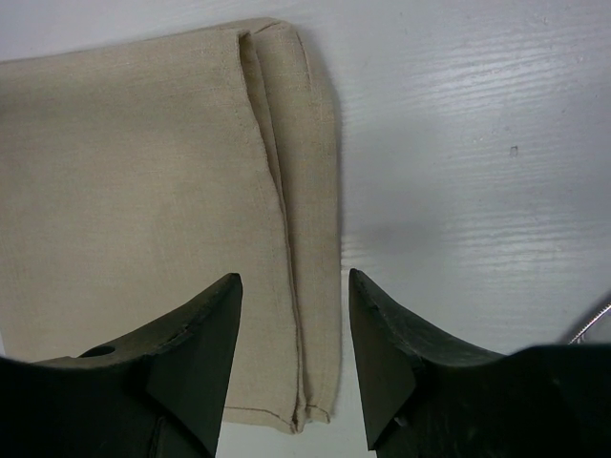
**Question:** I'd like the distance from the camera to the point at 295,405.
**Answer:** around 246mm

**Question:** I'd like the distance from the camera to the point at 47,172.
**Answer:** around 248mm

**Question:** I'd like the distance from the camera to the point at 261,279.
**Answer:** around 228mm

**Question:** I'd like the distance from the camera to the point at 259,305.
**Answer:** around 233mm

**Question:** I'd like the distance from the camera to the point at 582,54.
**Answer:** around 161mm

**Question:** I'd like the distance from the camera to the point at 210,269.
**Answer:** around 236mm

